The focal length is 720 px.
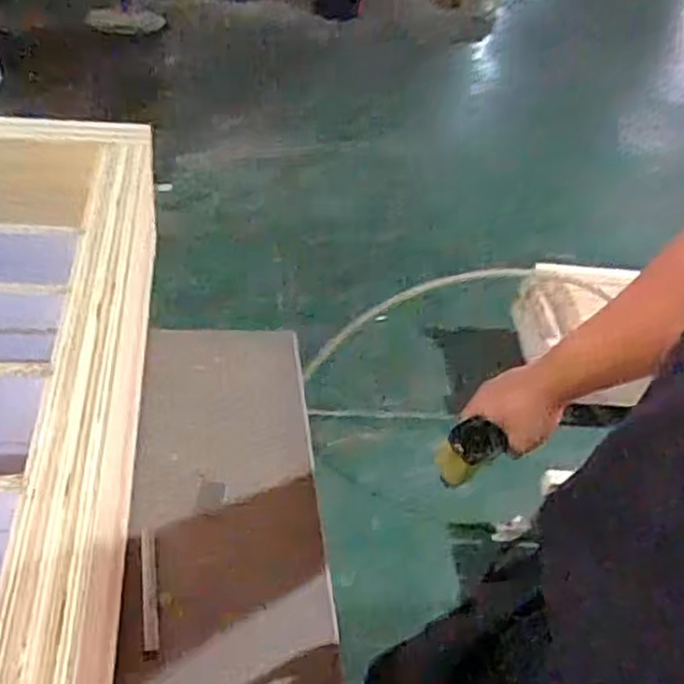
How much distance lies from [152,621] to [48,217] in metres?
0.561

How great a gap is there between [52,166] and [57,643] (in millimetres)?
624

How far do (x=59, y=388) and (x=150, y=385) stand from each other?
0.251 meters

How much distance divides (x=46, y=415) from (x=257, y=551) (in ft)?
0.825

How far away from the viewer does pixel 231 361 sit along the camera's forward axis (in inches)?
33.77

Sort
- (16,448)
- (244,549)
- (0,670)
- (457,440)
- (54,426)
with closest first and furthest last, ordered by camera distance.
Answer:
(0,670) → (54,426) → (16,448) → (244,549) → (457,440)

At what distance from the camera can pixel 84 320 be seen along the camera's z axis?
599mm

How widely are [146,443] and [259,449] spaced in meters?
0.120

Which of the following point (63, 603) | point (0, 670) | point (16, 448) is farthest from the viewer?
point (16, 448)

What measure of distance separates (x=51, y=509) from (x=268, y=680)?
9.40 inches

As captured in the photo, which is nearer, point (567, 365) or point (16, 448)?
point (16, 448)

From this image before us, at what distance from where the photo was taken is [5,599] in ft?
1.299

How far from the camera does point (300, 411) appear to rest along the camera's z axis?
818 mm

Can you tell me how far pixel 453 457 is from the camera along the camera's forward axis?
0.737 metres

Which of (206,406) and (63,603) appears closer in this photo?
(63,603)

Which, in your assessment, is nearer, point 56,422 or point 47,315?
point 56,422

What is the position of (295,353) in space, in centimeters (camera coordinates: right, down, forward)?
(-5.9, 1.5, 88.3)

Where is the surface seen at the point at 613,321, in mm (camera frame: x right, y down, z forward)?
(249, -17, 679)

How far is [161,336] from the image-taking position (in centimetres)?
85.2

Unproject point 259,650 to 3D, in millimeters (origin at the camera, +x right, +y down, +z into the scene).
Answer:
(-69, 260, 579)

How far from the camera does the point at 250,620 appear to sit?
60.1 centimetres

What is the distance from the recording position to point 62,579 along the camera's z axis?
421mm

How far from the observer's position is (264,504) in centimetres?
70.9
